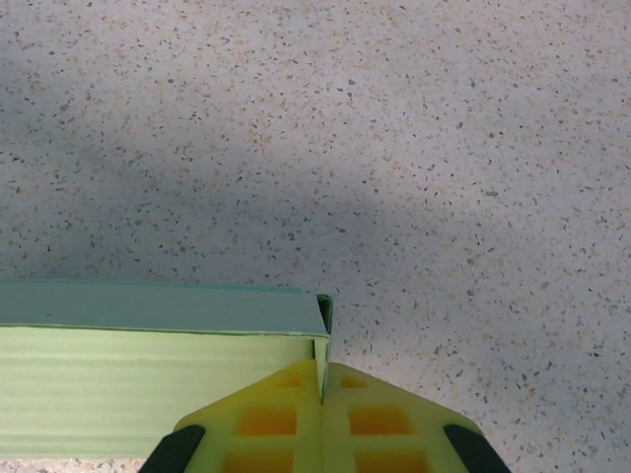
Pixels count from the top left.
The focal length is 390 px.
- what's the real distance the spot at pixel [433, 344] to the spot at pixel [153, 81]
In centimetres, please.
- It's about 22.2 cm.
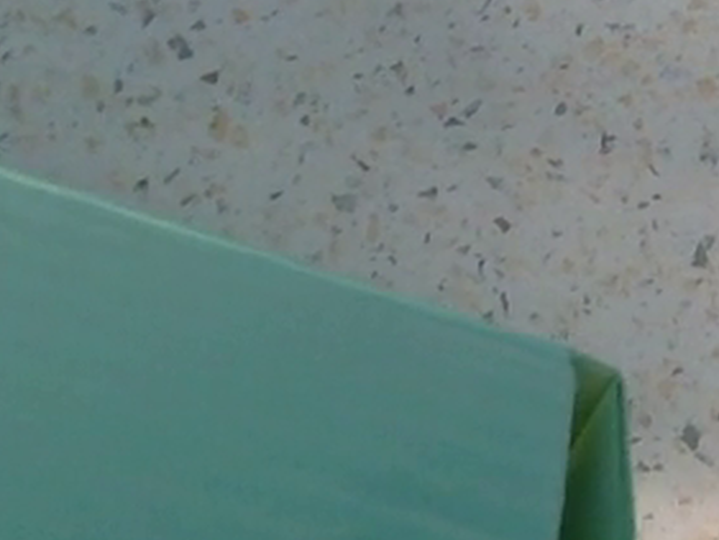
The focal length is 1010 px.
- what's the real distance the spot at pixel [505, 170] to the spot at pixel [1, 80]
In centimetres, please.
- It's about 9.0 cm.
